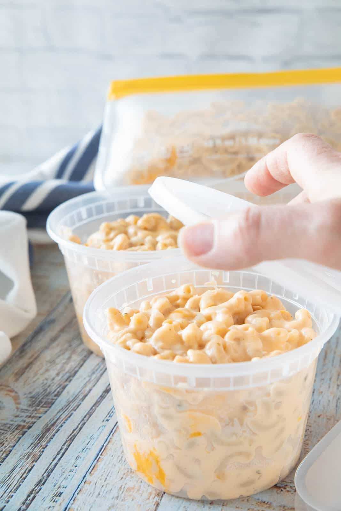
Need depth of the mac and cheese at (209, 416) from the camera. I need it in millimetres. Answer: 361 mm
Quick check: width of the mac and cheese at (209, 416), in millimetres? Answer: 90 mm
